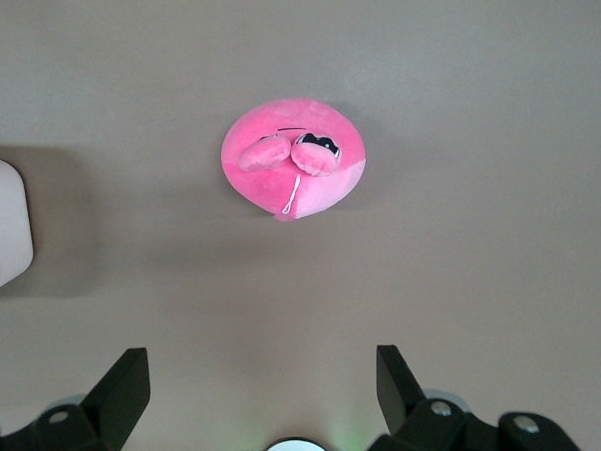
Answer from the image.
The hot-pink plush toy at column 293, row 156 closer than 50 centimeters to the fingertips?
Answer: yes
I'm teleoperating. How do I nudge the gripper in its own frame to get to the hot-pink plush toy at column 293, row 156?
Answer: 1.9 centimeters to the right; 9.0 centimeters up; 27.3 centimeters forward
